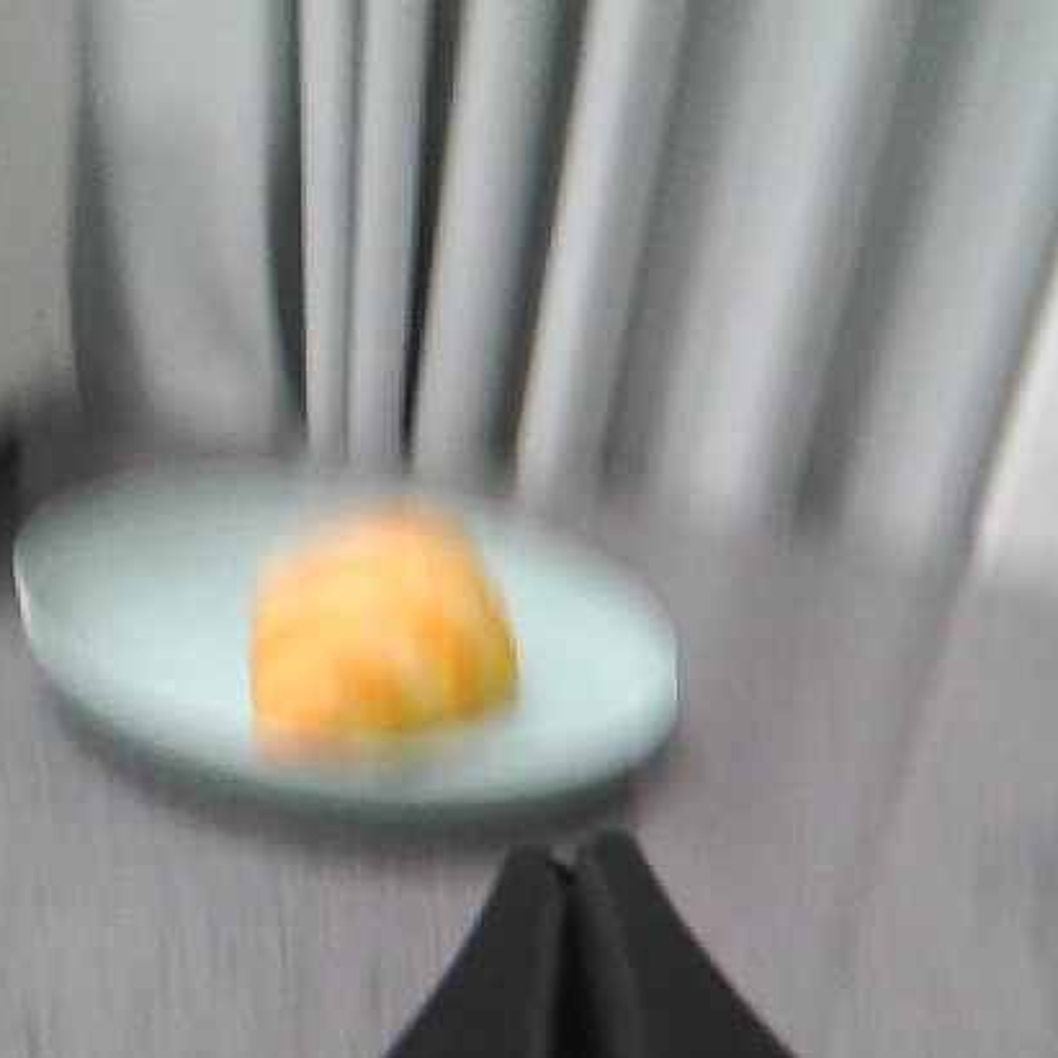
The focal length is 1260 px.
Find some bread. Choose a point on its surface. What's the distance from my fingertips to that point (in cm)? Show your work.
Where the fingertips would meet: pixel (583, 933), depth ≈ 11.7 cm
Bread: pixel (384, 629), depth ≈ 36.5 cm
Forward = object depth - fingertip depth = 36.5 - 11.7 = 24.8 cm
Right of the fingertips ≈ -5.6 cm
Down from the fingertips ≈ -2.1 cm
Total distance = √(forward² + right² + down²) = √(24.8² + (-5.6)² + (-2.1)²) = 25.5 cm
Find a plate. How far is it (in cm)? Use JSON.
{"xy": [593, 683], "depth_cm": 43.9}
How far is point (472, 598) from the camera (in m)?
0.39
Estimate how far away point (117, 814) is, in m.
0.32
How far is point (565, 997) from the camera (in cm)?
8.8
